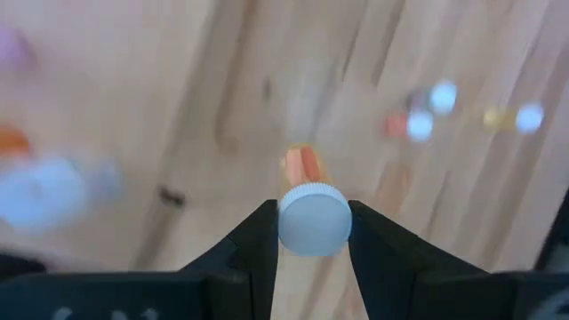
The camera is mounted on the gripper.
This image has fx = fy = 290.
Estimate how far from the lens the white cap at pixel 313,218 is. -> 99 millimeters
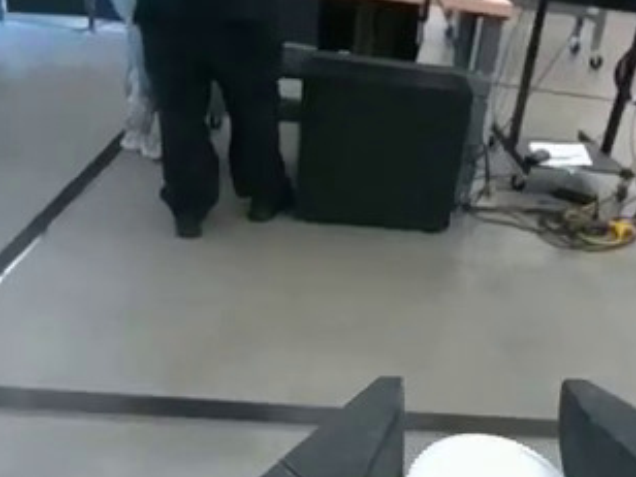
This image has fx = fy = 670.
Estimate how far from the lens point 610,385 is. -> 1792 millimeters
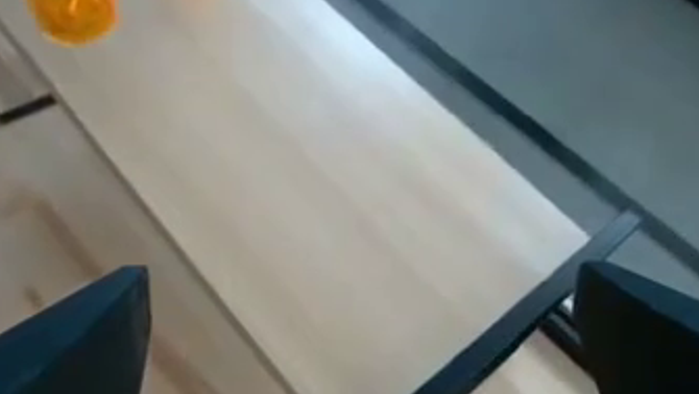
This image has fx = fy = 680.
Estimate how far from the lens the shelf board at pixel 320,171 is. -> 382 millimeters
